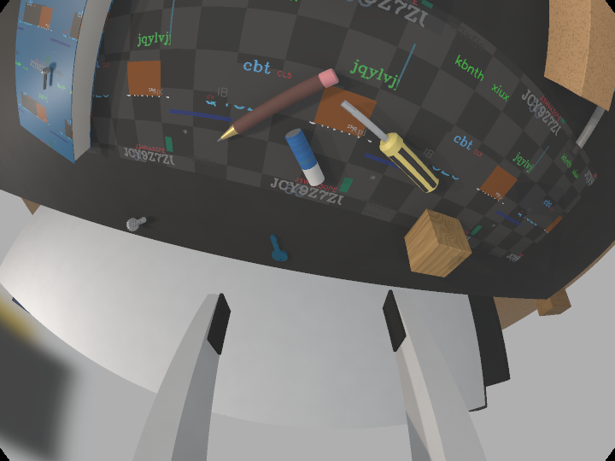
If you stretched a string from the screwdriver at (x=400, y=154) straight to the marker at (x=282, y=102), how long would it be?
Around 9.4 cm.
At what distance from the camera does the key at (x=277, y=250) appear?
Around 29.5 cm.
Is the distance from the camera to the bolt at (x=134, y=223) greater than the distance to the screwdriver at (x=400, y=154)? Write 1 for yes and 0 for no.
1
Who's farther from the camera here, the marker at (x=282, y=102) or the surface at (x=291, y=283)?
The surface at (x=291, y=283).
Estimate the distance between the camera and the battery at (x=305, y=156).
Around 17.8 cm.
Find the distance between the block at (x=436, y=244) and the camera.
Around 19.1 cm.
How far does the camera sit from the surface at (x=355, y=255)?
Around 29.2 cm.
Give the depth of the surface at (x=201, y=267) relative to the camera.
Around 64.7 cm.
